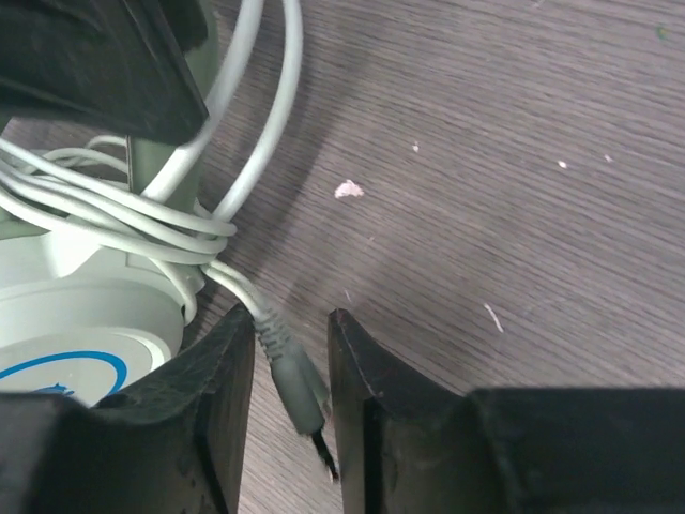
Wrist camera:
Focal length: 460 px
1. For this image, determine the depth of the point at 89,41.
7.9 cm
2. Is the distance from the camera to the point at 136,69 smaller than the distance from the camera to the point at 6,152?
Yes
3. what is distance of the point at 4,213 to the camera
11.4 cm
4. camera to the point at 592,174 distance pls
14.4 cm
